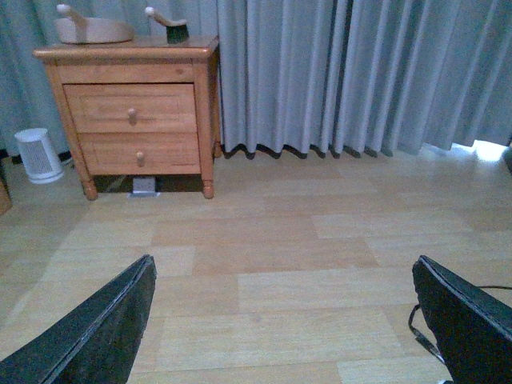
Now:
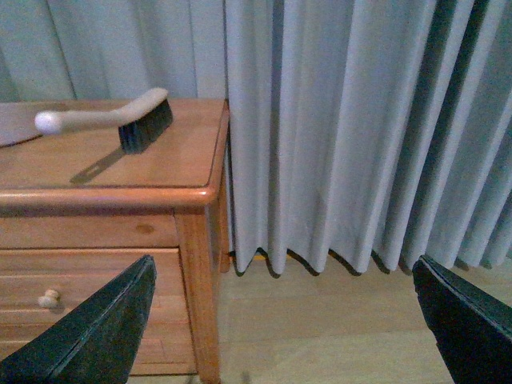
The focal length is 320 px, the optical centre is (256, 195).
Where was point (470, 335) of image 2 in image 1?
on the gripper
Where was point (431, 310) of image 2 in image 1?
on the gripper
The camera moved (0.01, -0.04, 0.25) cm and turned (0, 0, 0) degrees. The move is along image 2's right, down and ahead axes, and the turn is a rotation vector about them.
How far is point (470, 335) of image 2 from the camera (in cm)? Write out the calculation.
Match in image 1: it moves with the camera, so can't triangulate
Depth ≈ 7.7 cm
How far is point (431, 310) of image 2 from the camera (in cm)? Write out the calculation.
Match in image 1: it moves with the camera, so can't triangulate
Depth ≈ 9.1 cm
